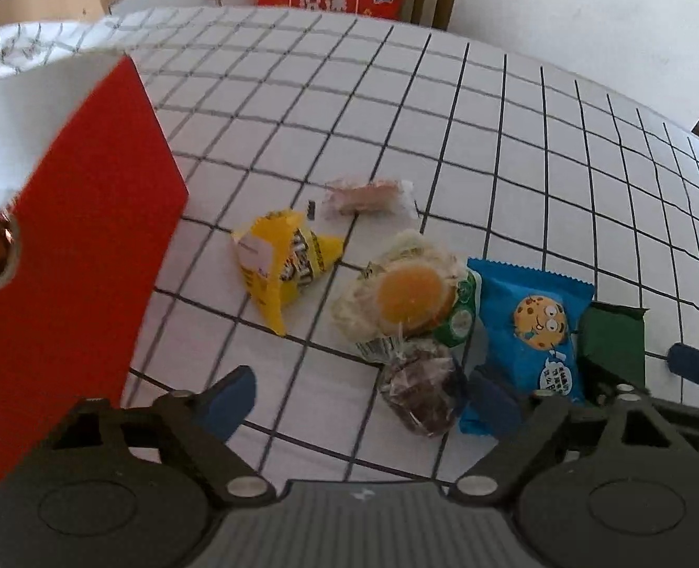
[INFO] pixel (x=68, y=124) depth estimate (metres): 0.112
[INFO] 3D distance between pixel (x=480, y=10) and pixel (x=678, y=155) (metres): 0.731
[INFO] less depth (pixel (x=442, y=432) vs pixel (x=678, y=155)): pixel (x=442, y=432)
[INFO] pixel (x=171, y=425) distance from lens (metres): 0.076
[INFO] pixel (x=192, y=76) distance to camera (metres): 0.286
